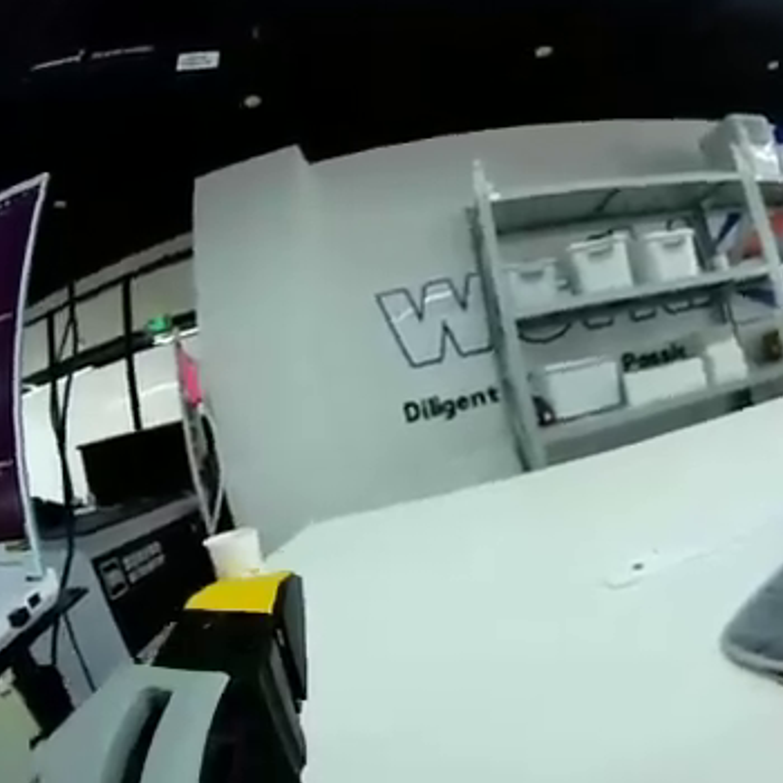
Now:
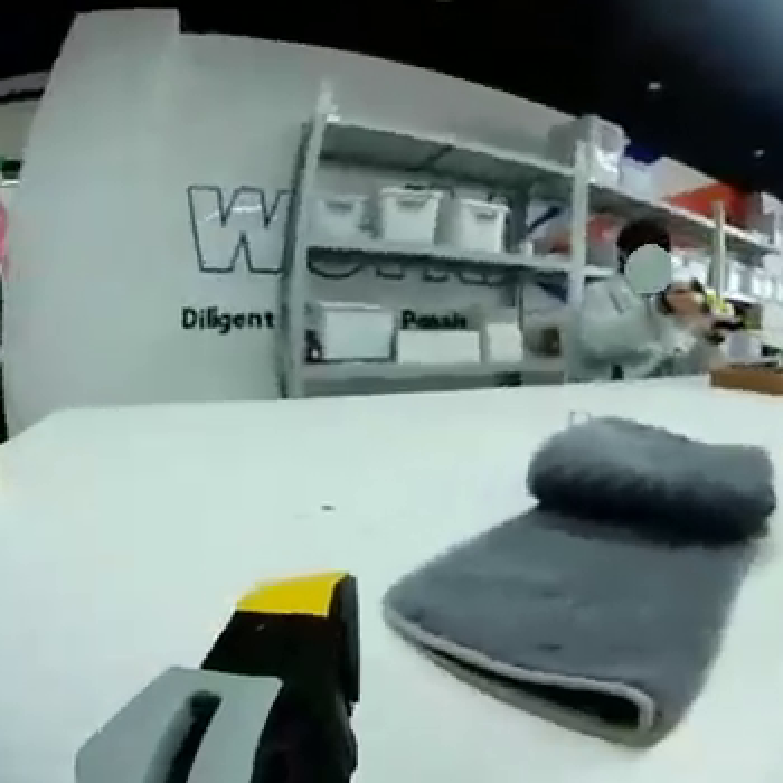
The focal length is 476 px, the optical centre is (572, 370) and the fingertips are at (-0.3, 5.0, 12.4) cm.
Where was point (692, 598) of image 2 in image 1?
out of view
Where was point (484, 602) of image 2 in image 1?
out of view
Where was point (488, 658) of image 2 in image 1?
out of view
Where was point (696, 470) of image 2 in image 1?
out of view
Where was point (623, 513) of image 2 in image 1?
out of view
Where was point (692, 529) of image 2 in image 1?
out of view
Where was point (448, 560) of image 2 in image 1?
[770, 591]
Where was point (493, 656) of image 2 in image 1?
out of view
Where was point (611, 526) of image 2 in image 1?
out of view
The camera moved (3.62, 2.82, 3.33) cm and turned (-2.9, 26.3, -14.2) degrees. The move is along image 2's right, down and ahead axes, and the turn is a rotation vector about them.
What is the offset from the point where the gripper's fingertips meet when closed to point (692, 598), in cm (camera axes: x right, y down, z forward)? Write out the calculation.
Same point in image 1: out of view, so can't triangulate
Depth by eye ≈ 23.0 cm
Right of the camera ≈ 6.5 cm
Down from the camera ≈ 12.3 cm
From the fingertips = (right, down, depth) - fingertips = (6.5, 12.3, 23.0) - (-0.3, 5.0, 12.4) = (6.8, 7.3, 10.6) cm
Between the fingers? no
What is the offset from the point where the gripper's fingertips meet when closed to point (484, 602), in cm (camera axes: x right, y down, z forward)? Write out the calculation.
Same point in image 1: out of view, so can't triangulate
Depth by eye ≈ 22.0 cm
Right of the camera ≈ -4.5 cm
Down from the camera ≈ 11.9 cm
From the fingertips = (right, down, depth) - fingertips = (-4.5, 11.9, 22.0) - (-0.3, 5.0, 12.4) = (-4.2, 6.9, 9.6) cm
Between the fingers? no
